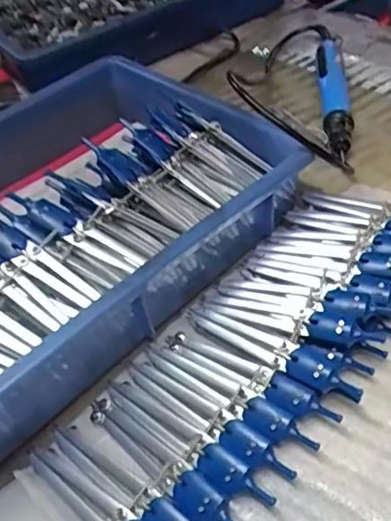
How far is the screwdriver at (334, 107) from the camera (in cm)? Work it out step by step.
Edges: (328, 38), (342, 161)
Actual size parallel to the image plane ≈ 14.4 cm
Apparent size = √((342 - 328)² + (161 - 38)²) = 124 px
Focal length ≈ 560 px
Distance = focal length · actual size / apparent size = 560 · 14.4 / 124 = 65.0 cm
